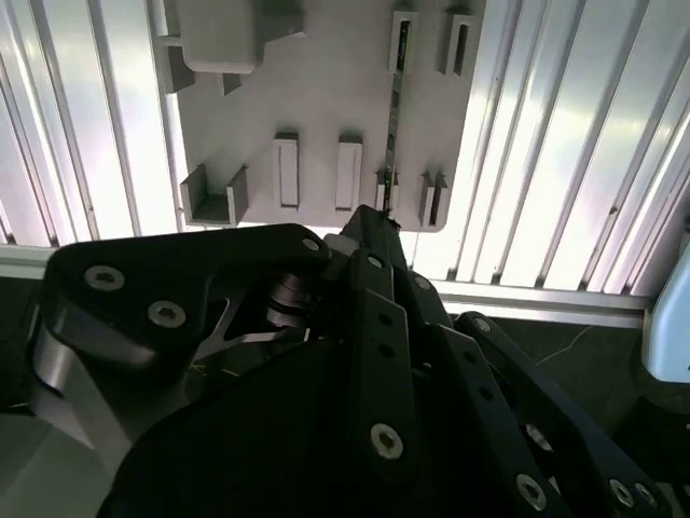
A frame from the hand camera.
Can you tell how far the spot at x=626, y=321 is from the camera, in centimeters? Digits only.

39.5

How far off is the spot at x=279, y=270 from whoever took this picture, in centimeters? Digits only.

10.3

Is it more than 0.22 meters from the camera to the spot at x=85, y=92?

Yes.

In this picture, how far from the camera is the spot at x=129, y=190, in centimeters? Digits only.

35.3

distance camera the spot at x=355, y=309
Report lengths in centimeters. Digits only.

9.3

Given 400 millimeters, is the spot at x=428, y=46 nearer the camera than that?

Yes.

